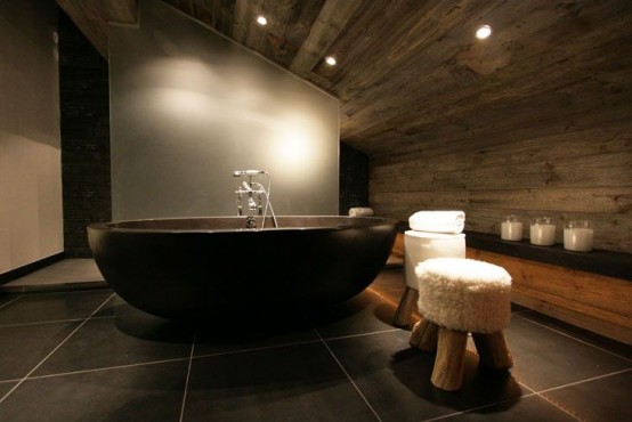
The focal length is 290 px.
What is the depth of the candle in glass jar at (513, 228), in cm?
211.3
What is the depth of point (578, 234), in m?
1.69
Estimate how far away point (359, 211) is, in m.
4.12
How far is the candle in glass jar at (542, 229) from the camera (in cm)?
188.5
